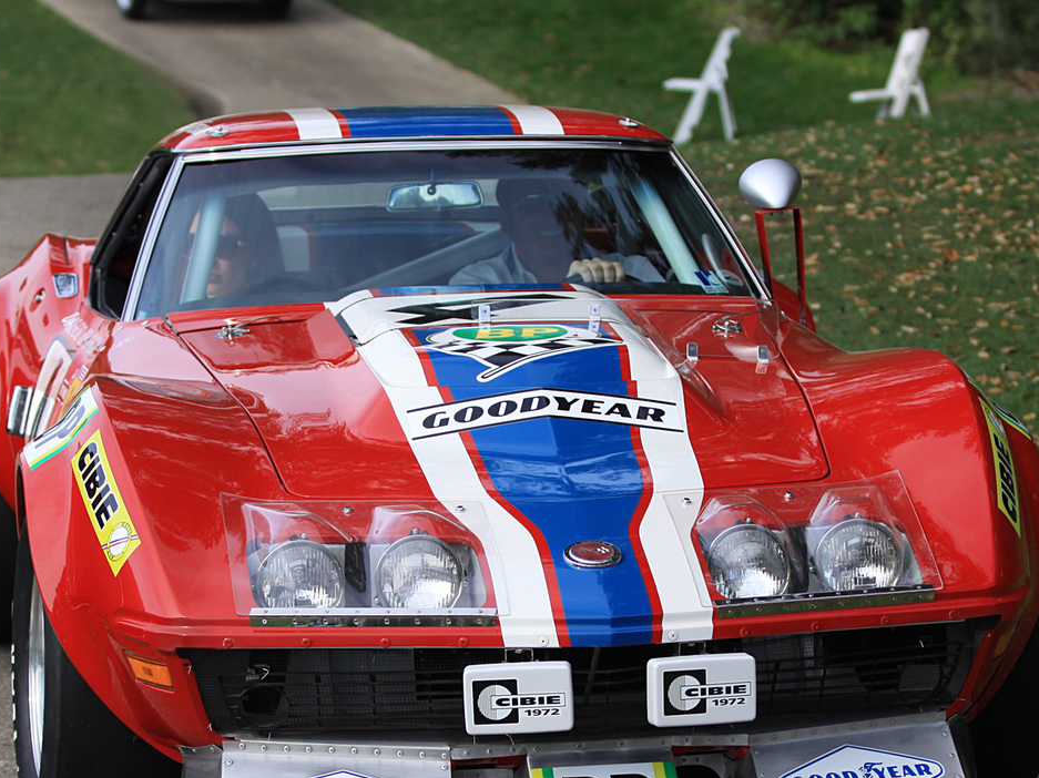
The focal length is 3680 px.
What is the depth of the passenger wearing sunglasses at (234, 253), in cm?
952.3
